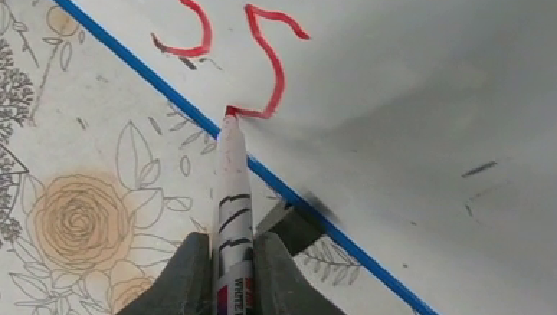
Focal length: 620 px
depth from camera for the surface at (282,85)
17.2cm
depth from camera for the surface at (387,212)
18.3cm
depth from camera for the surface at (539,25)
12.1cm
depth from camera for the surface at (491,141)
14.6cm
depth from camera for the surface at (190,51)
18.4cm
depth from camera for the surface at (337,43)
15.2cm
